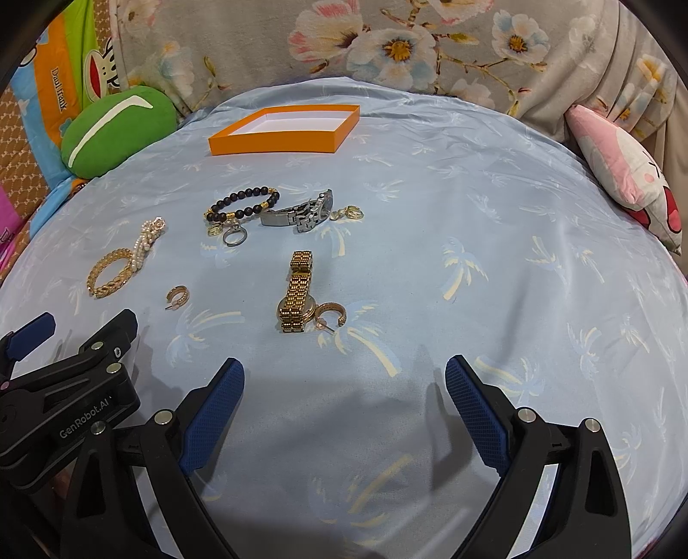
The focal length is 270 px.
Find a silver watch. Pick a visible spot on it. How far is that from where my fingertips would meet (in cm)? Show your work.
Where the fingertips would meet: pixel (347, 362), depth ≈ 12.9 cm
Silver watch: pixel (311, 212), depth ≈ 19.8 cm
Forward = object depth − fingertip depth = 19.8 − 12.9 = 6.9 cm
Right of the fingertips ≈ -2.7 cm
Down from the fingertips ≈ -9.5 cm
Straight-line distance = √(forward² + right² + down²) = √(6.9² + (-2.7)² + (-9.5)²) = 12.0 cm
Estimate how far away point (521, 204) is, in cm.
24.7
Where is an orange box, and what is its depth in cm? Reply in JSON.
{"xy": [261, 136], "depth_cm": 31.5}
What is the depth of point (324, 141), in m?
0.31
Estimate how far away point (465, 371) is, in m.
0.09
